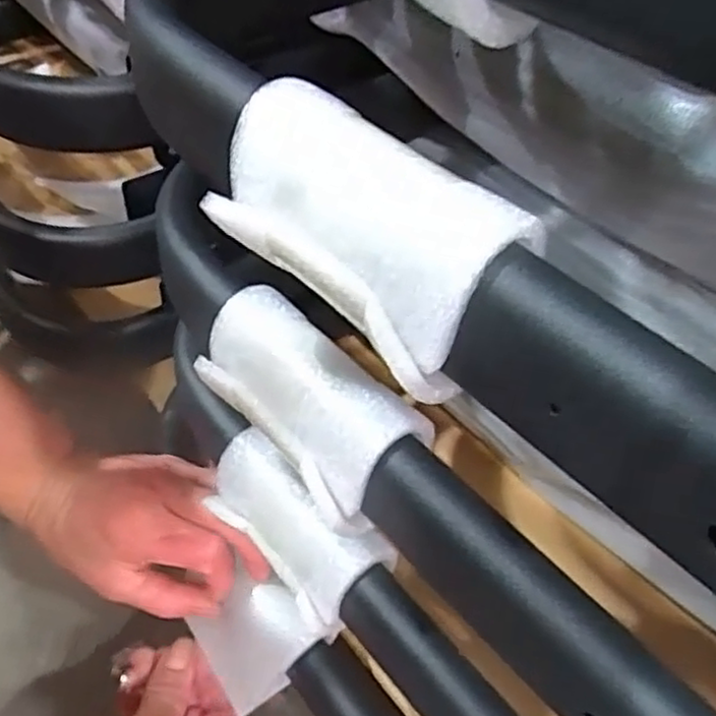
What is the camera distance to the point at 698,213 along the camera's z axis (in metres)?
0.303

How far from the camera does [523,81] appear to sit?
1.091ft

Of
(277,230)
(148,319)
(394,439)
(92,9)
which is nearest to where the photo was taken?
(277,230)

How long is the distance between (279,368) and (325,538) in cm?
8.0

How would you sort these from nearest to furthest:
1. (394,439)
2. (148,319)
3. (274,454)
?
(394,439) < (274,454) < (148,319)

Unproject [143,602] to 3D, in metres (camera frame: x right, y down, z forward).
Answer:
(-0.103, 0.118, 0.340)

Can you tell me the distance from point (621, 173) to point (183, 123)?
7.82 inches

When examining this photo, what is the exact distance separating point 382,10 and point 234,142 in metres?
0.225

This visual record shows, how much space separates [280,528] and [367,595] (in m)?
0.047

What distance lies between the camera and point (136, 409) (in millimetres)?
470

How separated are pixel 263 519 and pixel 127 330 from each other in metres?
0.224

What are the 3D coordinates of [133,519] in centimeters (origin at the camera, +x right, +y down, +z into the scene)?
(-10.1, 7.3, 31.8)

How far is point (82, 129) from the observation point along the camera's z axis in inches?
14.35

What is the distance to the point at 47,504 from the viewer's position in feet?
1.089

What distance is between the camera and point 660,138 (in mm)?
291

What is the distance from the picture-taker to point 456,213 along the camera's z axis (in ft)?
0.501

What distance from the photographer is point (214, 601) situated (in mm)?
344

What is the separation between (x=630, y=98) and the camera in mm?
297

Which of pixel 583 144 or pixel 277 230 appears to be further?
pixel 583 144

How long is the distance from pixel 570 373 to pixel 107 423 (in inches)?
15.46

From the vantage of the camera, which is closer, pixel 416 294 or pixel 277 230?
pixel 416 294

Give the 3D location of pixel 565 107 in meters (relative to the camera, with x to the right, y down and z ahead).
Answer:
(0.095, -0.114, 0.321)

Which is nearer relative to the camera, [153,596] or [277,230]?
[277,230]
